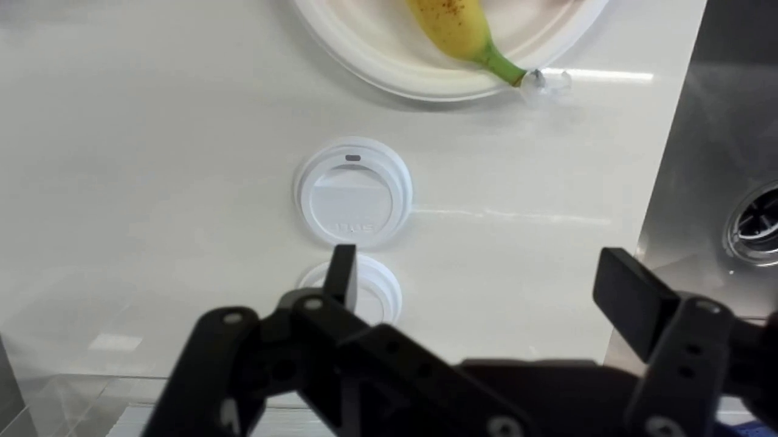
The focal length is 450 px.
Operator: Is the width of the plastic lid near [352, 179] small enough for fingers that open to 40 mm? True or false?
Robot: false
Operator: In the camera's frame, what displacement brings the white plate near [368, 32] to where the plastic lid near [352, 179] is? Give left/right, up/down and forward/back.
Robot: 14 mm left, 94 mm down, 37 mm forward
